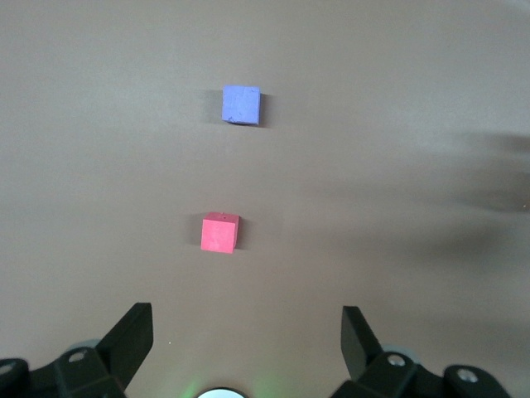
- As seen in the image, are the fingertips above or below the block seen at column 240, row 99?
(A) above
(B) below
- B
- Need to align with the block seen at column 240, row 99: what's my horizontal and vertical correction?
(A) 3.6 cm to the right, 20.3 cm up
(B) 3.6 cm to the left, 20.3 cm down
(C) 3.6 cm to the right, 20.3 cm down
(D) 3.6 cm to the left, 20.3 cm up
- D
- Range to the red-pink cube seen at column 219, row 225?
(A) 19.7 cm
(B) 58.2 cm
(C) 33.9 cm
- B
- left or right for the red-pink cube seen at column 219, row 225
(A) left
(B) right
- A
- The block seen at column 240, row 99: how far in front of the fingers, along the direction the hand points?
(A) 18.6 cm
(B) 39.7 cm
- B
